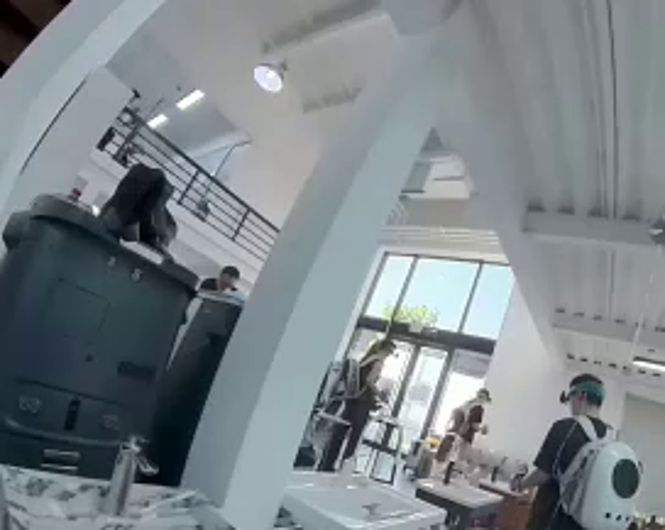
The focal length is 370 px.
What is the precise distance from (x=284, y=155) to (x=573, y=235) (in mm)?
5807

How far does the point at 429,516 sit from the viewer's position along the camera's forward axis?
45.46 inches

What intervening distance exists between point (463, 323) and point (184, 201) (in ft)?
16.141

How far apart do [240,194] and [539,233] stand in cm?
546.6

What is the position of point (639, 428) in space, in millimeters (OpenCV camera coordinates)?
(4137, 2141, 3506)

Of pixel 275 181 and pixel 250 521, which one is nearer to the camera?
pixel 250 521

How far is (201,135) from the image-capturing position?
6249 millimetres

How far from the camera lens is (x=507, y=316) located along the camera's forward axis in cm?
517.5

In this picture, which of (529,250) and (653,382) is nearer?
(529,250)

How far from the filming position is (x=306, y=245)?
1129 millimetres

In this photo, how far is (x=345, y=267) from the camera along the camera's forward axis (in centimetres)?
115.9

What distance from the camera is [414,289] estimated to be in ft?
22.040

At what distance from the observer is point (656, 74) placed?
1217 mm

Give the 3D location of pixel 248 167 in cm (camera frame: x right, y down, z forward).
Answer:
(-146.8, -168.0, 675.5)

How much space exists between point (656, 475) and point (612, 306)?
281.2 centimetres

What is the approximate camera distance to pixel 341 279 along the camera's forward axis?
1.148 meters

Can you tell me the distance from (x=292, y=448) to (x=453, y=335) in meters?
5.228

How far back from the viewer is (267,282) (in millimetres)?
1161

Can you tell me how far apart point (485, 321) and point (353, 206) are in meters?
5.063

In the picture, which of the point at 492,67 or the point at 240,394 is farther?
the point at 492,67

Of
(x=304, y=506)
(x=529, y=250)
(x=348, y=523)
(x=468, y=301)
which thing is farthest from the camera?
(x=468, y=301)

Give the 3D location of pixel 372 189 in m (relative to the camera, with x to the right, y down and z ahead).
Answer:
(0.123, -0.244, 1.218)

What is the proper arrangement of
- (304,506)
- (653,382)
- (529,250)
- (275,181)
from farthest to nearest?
(275,181)
(653,382)
(529,250)
(304,506)
